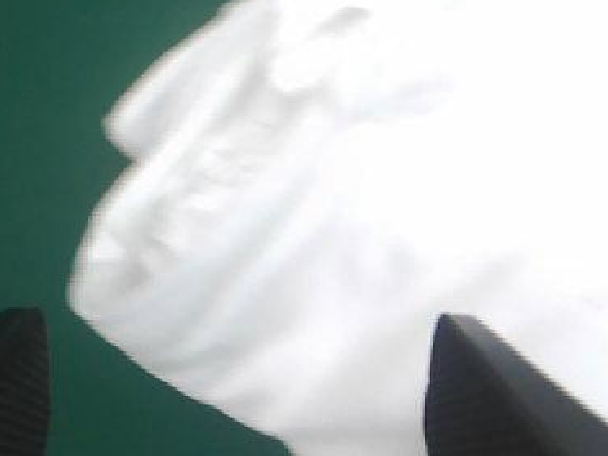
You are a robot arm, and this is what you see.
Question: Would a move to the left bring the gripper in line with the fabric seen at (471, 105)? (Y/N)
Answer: N.

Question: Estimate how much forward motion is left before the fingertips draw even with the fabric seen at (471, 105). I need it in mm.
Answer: 133

